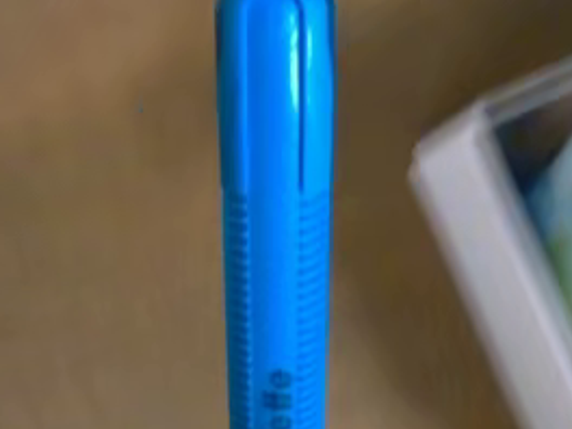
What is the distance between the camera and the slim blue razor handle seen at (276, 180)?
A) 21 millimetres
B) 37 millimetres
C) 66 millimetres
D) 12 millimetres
C) 66 millimetres
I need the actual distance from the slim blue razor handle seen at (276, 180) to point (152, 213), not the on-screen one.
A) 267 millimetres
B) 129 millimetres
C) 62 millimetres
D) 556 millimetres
A) 267 millimetres
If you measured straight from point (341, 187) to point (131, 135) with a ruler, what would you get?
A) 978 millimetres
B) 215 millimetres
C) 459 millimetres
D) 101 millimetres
D) 101 millimetres
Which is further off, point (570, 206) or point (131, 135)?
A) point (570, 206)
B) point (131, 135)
B) point (131, 135)
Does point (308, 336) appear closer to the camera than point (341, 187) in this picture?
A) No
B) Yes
B) Yes
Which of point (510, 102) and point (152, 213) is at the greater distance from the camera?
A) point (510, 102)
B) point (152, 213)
B) point (152, 213)
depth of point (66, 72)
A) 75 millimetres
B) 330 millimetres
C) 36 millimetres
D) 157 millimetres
B) 330 millimetres
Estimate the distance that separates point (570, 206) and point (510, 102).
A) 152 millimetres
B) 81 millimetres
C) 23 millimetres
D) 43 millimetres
D) 43 millimetres
